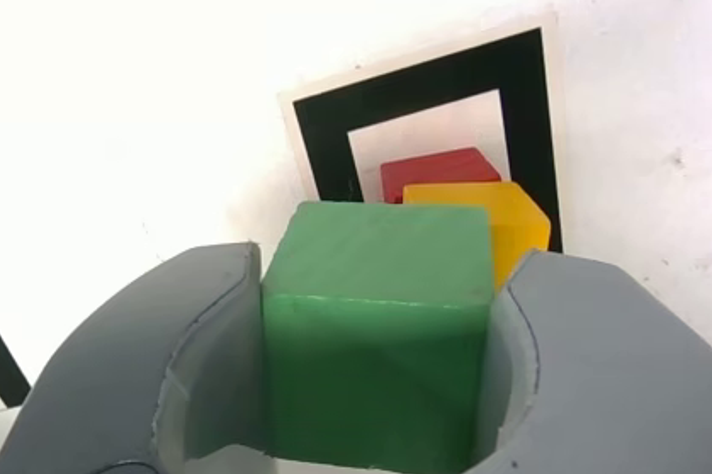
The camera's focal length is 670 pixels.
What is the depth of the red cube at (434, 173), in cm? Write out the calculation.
True span: about 4.3 cm
Opposite edges: (382, 183), (490, 164)
Span in the image = sqrt((490 - 382)^2 + (183 - 164)^2) = 110 px
Distance = focal length * true span / span in the image = 670 * 4.3 / 110 = 26.2 cm
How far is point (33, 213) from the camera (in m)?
0.30
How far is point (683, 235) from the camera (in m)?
0.29
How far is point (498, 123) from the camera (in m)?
0.27
